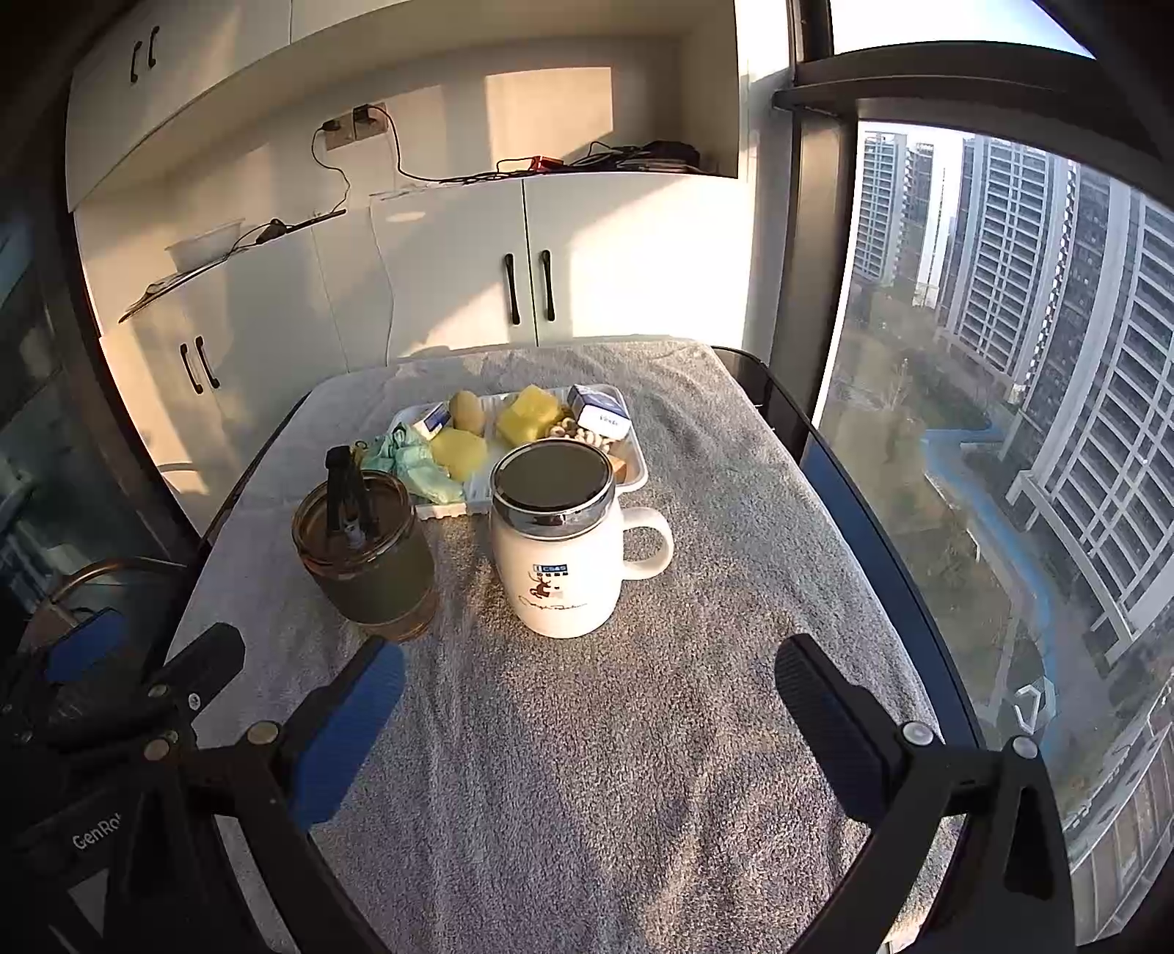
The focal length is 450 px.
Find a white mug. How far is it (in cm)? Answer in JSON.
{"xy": [556, 518], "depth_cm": 24.9}
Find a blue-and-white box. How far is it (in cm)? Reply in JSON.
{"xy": [596, 412], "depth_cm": 43.2}
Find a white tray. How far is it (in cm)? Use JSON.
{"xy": [625, 448], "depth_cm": 44.7}
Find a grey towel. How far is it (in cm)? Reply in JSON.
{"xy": [621, 787], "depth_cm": 23.7}
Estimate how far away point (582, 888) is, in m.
0.189
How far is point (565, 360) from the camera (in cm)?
65.6
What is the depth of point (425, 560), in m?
0.298
